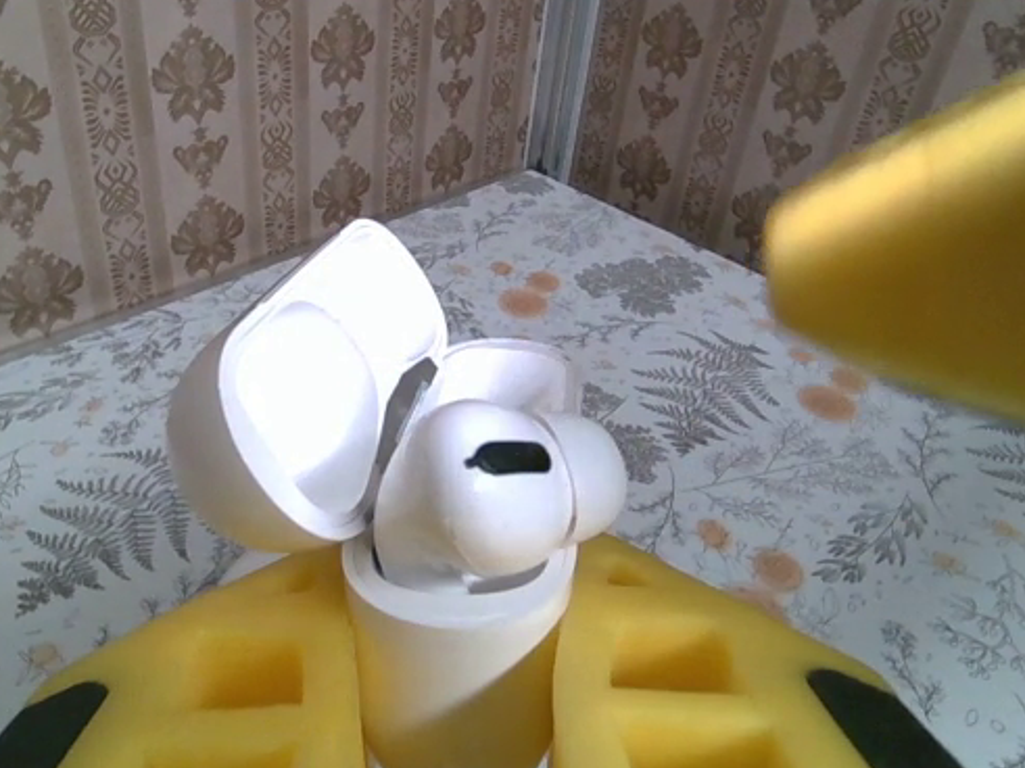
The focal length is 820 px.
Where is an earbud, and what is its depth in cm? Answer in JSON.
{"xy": [495, 485], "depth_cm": 6.7}
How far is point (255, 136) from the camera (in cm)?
67.2
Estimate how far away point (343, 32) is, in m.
0.689
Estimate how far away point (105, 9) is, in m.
0.544
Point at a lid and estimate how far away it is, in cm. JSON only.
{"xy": [276, 412], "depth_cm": 7.7}
